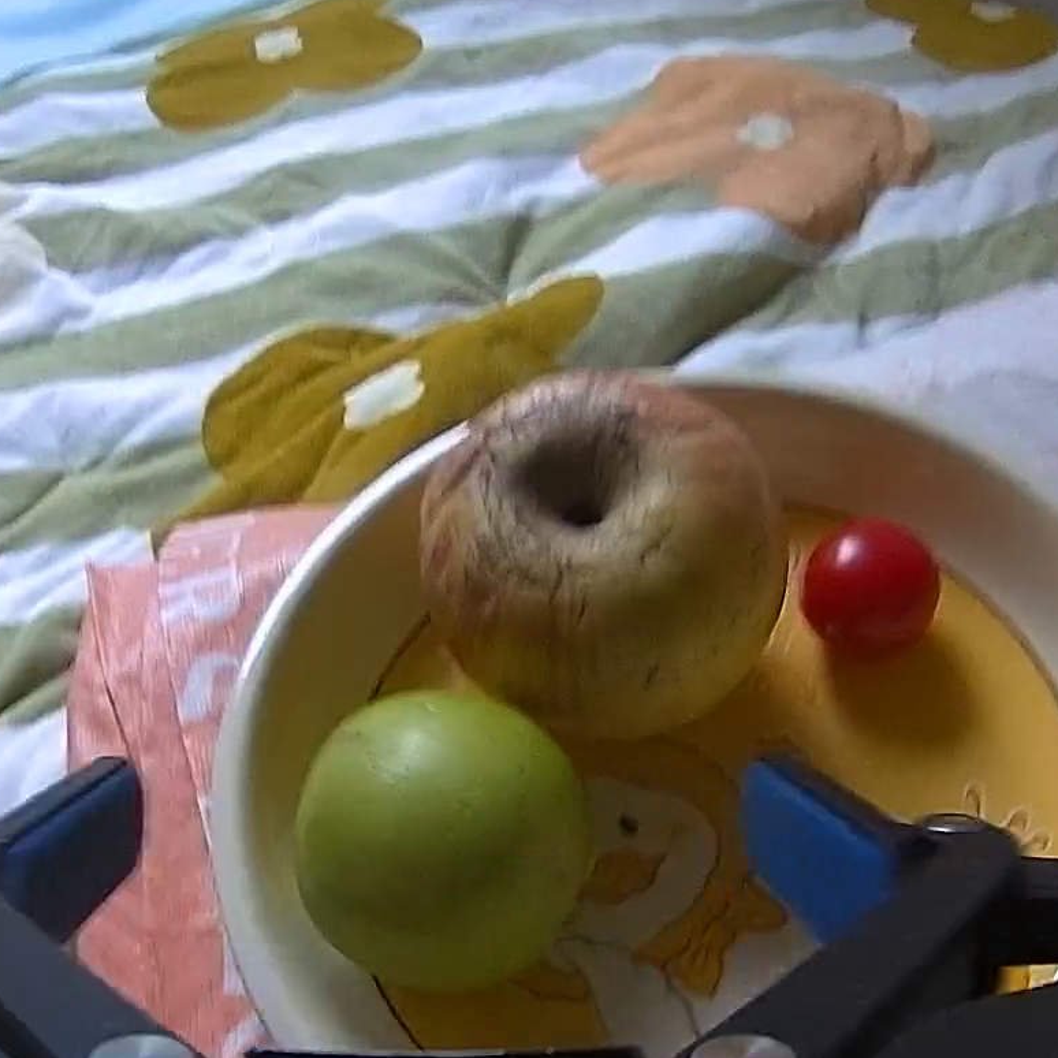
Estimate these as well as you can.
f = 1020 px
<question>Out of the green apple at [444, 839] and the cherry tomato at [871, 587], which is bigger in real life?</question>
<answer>The green apple.</answer>
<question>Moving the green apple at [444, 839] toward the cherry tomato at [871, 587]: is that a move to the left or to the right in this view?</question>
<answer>Right.</answer>
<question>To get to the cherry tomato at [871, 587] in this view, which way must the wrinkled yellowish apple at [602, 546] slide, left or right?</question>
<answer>Right.</answer>
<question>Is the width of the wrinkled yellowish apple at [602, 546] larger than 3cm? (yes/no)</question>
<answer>Yes.</answer>
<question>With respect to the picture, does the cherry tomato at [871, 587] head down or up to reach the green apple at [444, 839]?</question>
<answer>Down.</answer>
